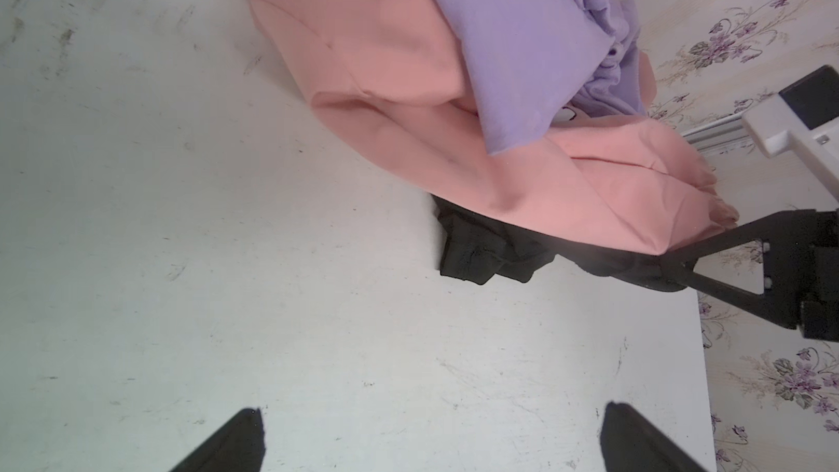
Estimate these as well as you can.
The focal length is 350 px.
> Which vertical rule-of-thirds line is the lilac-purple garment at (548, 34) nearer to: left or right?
right
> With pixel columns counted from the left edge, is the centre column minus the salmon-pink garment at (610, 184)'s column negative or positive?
negative
